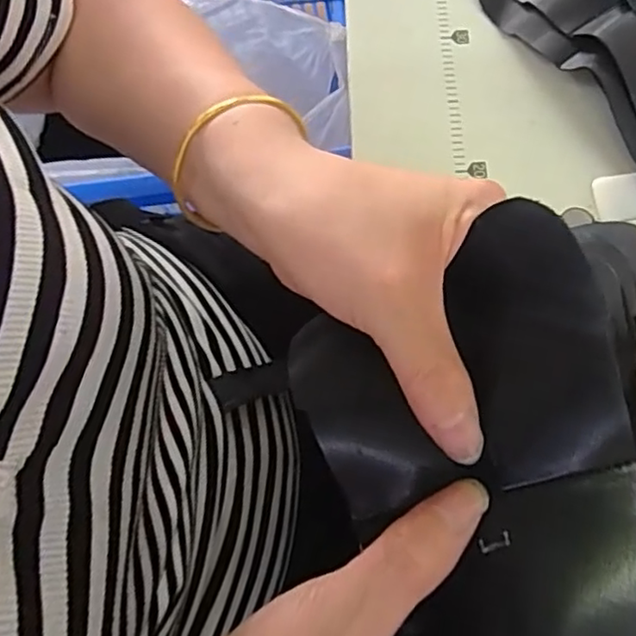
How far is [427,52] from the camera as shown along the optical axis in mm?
379

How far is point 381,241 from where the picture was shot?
19.5 centimetres

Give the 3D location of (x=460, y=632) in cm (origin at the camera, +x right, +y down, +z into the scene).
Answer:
(4.4, 8.8, 19.1)

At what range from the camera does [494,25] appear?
1.225ft

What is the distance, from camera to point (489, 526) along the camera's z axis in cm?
19.8

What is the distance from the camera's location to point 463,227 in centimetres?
19.8

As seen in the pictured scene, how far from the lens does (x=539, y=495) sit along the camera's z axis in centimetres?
19.6

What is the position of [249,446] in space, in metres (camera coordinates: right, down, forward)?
(-0.034, 0.071, 0.397)

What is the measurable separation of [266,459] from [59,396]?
0.208m

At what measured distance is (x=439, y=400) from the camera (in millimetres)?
198

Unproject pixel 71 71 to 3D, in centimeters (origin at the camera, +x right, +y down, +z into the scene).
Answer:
(-11.2, -11.8, 30.8)

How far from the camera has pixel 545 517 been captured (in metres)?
0.192

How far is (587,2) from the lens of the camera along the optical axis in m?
0.339
